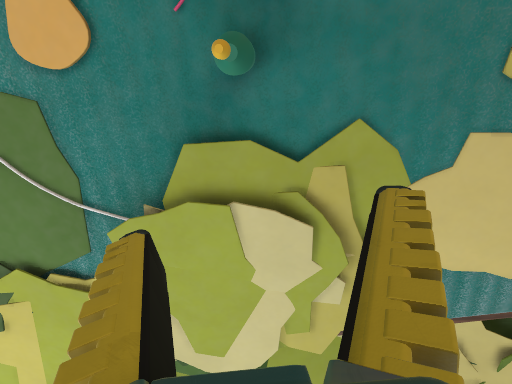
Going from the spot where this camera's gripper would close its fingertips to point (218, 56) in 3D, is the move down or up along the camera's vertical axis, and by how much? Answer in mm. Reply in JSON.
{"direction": "up", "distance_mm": 183}

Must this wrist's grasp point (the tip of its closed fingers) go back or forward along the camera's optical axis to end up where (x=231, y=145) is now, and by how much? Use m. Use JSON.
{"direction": "forward", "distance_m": 0.452}

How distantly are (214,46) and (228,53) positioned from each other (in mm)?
19

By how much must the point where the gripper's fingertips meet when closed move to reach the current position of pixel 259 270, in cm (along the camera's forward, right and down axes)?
(57.1, 0.6, 17.7)

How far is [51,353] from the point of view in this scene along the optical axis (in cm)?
90.1

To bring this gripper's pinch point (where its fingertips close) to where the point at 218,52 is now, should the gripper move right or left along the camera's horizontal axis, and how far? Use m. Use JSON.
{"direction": "left", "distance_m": 0.047}

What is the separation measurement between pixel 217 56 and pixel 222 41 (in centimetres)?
1.7

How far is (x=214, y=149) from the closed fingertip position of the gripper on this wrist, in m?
0.477

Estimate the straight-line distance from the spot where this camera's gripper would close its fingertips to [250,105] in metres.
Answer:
0.485

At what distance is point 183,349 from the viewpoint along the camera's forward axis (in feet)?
2.785

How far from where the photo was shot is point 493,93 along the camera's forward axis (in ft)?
1.796

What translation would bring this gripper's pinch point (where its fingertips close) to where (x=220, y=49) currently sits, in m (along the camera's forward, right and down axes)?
(0.189, -0.044, -0.187)

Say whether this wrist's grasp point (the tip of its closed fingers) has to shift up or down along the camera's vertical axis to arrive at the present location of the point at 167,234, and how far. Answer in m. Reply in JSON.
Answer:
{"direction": "down", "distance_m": 0.078}

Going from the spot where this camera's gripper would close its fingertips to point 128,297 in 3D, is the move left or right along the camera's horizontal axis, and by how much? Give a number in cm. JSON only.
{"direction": "left", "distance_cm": 4.4}

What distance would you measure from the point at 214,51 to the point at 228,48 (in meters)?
0.018

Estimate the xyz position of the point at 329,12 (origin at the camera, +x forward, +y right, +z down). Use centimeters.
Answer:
(50.8, 13.3, -32.4)

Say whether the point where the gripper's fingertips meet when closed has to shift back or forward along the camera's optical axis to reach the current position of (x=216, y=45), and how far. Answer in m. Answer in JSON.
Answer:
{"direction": "forward", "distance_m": 0.188}

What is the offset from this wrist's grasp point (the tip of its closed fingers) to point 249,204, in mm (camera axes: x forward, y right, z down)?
(507, -18, 8)

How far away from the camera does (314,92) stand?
1.850 ft

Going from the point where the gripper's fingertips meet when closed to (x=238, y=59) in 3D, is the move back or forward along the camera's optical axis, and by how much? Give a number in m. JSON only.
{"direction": "forward", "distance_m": 0.282}
